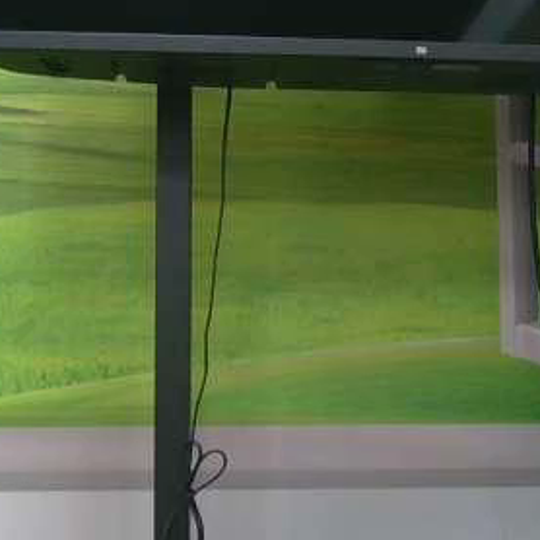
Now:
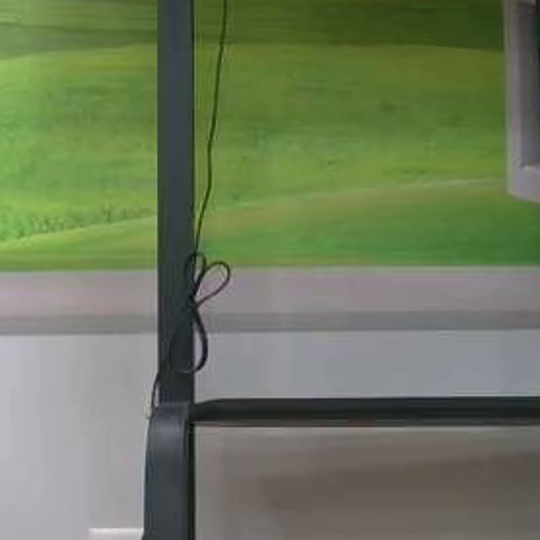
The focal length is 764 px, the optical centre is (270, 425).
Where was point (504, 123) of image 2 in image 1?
[497, 281]
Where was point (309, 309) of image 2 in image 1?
[304, 467]
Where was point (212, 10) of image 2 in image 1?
[210, 169]
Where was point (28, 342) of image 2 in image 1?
[23, 498]
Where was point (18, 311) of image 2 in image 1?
[14, 467]
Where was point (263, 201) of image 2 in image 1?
[259, 358]
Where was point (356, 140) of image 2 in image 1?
[351, 298]
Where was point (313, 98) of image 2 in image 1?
[309, 256]
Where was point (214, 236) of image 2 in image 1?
[210, 393]
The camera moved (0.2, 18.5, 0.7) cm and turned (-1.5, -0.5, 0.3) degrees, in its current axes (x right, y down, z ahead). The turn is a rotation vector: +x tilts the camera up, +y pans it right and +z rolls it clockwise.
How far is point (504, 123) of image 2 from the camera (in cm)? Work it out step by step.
Same point in image 1: (497, 281)
Lens distortion: small
With the camera's turn undone = (497, 281) rotated by (1.5, 0.5, -0.3) degrees = (505, 259)
Parallax in y = 259 - 123 = 136 px
Pixels from centre = 259 - 425 = -166 px
Depth = (focal length · move down - pixels from centre · move ahead) / parallax = (764 · 18.5 - (-166) · 0.7) / 136 = (14134 - (-116.2)) / 136 = 14250.2 / 136 = 104.8 cm
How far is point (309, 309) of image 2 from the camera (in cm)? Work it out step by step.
Same point in image 1: (304, 467)
Lens distortion: small
With the camera's turn undone = (304, 467) rotated by (1.5, 0.5, -0.3) degrees = (311, 447)
Parallax in y = 447 - 309 = 138 px
Pixels from centre = 447 - 425 = 22 px
Depth = (focal length · move down - pixels from centre · move ahead) / parallax = (764 · 18.5 - 22 · 0.7) / 138 = (14134 - 15.4) / 138 = 14118.6 / 138 = 102.3 cm
